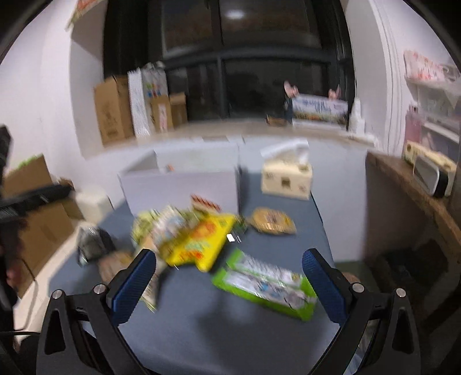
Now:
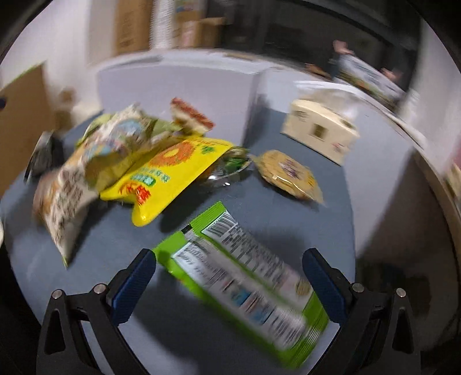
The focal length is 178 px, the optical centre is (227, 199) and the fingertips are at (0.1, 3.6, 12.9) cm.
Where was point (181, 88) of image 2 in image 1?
[190, 185]
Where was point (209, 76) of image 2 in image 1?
[208, 176]
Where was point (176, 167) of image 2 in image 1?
[211, 238]
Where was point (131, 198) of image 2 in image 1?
[193, 261]
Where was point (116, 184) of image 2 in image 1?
[174, 254]
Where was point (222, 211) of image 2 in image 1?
[241, 253]
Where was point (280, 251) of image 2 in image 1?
[277, 263]
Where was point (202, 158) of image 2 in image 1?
[223, 230]
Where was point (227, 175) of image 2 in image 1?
[238, 235]
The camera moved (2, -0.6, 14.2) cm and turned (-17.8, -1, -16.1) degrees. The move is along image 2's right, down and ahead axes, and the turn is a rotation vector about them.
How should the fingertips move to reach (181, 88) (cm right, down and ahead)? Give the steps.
In image 1: (190, 185)
Lens distortion: too large to triangulate
Estimated depth ≈ 20.4 cm
Right of the camera ≈ -6.3 cm
Down from the camera ≈ -15.4 cm
Offset = (right, down, depth) - fingertips = (-6.3, -15.4, 20.4) - (0.1, 3.6, 12.9) = (-6.4, -19.0, 7.5) cm
Is that point where the fingertips would close? no
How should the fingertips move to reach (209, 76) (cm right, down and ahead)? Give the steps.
In image 1: (208, 176)
Lens distortion: too large to triangulate
Estimated depth ≈ 18.4 cm
Right of the camera ≈ -2.3 cm
Down from the camera ≈ -15.5 cm
Offset = (right, down, depth) - fingertips = (-2.3, -15.5, 18.4) - (0.1, 3.6, 12.9) = (-2.4, -19.1, 5.5) cm
Is that point where the fingertips would close? no
